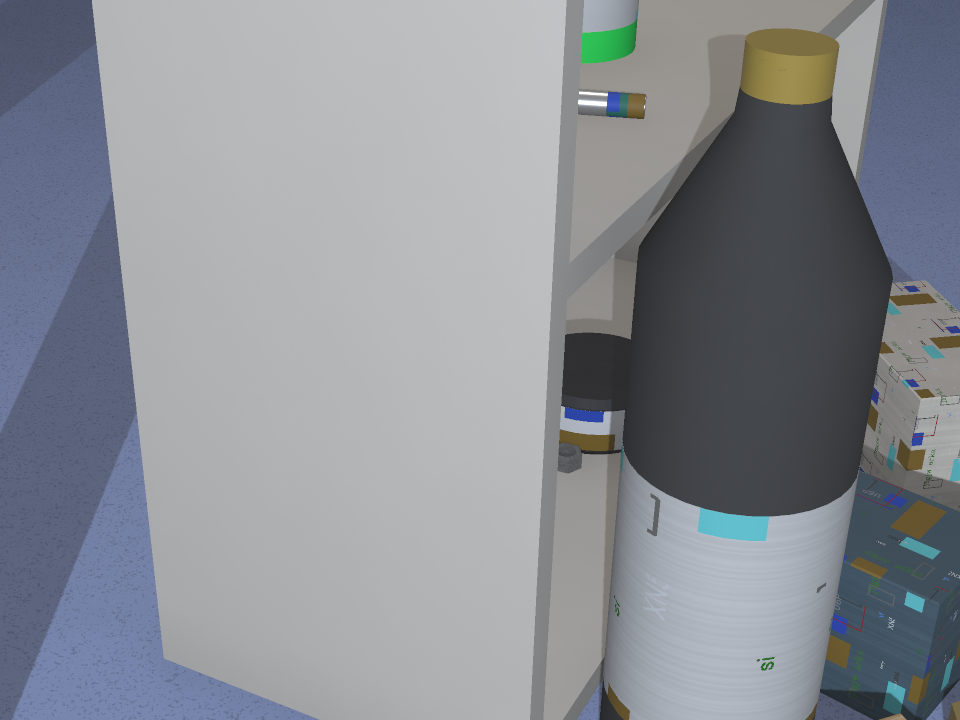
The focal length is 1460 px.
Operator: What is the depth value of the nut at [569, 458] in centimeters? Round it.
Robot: 78 cm.
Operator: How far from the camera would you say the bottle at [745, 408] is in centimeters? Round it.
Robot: 49 cm.
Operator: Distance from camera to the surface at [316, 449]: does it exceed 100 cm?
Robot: Nope.
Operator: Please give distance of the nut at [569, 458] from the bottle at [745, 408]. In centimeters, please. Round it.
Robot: 30 cm.
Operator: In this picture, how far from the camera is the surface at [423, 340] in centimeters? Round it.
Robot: 52 cm.
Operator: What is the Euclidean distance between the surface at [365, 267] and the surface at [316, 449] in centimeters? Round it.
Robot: 9 cm.
